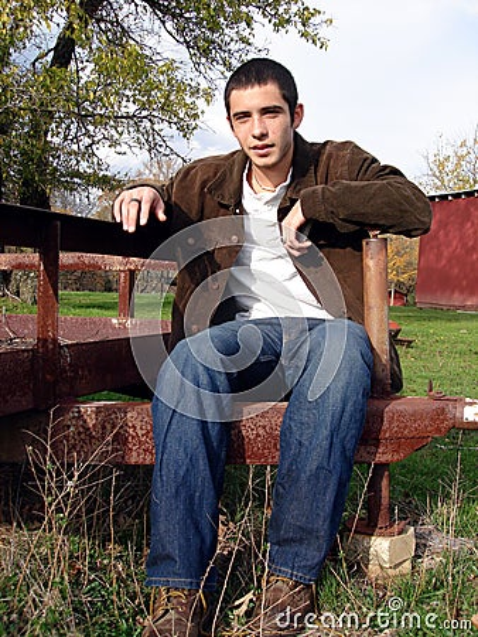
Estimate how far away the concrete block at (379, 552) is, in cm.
273.4
